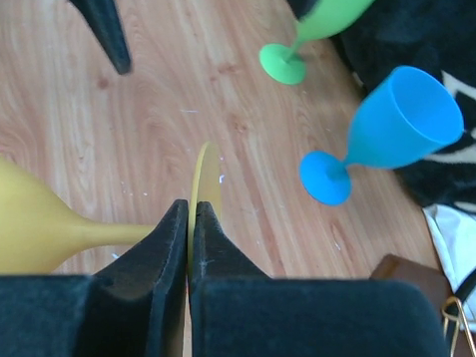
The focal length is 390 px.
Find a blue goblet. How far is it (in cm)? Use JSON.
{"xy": [390, 123], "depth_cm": 34.6}
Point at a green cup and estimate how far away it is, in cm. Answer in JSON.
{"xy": [339, 12], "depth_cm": 43.5}
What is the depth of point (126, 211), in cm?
38.7
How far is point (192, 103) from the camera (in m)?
0.48
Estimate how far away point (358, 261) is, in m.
0.45
